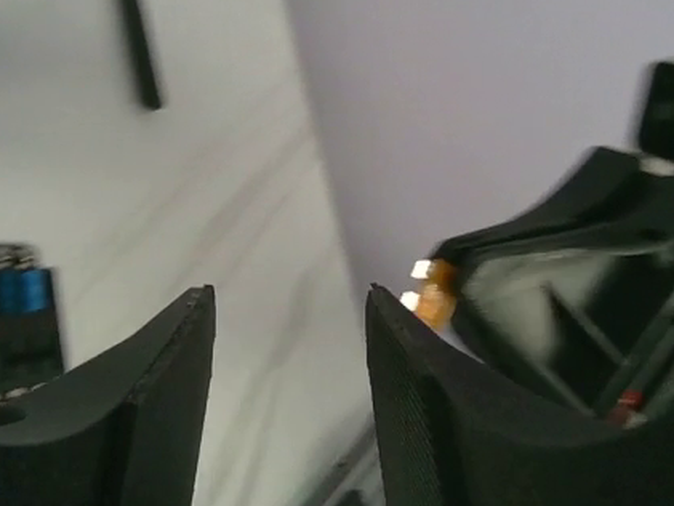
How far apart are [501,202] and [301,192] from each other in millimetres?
231

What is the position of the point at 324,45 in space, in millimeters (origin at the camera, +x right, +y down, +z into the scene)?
(-16, -256, 762)

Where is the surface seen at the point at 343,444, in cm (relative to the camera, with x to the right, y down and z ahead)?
(0.6, 19.5, 65.4)

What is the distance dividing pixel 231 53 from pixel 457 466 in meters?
0.57

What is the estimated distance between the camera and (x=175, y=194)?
467 mm

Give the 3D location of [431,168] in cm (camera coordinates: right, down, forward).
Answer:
(11.0, -9.9, 74.5)

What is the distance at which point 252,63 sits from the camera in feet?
2.09

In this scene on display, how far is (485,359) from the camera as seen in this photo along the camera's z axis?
199 millimetres

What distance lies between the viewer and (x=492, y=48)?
71.0cm

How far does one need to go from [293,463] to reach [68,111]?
1.138ft

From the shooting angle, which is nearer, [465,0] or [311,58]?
[465,0]

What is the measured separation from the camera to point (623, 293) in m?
0.23

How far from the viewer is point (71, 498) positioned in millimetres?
66

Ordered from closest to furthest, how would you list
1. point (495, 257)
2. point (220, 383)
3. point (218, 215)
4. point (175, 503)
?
point (175, 503)
point (495, 257)
point (220, 383)
point (218, 215)

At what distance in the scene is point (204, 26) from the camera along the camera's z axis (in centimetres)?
55.9

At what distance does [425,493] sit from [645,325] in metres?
0.15

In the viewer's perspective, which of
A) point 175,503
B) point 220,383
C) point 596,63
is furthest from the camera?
point 596,63

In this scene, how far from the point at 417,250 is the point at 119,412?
693 millimetres

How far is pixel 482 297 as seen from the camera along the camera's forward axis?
185 mm

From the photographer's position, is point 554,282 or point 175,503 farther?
point 554,282

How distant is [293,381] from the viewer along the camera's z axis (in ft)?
1.90

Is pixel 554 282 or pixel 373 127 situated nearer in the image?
pixel 554 282

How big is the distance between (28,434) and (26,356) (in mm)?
259
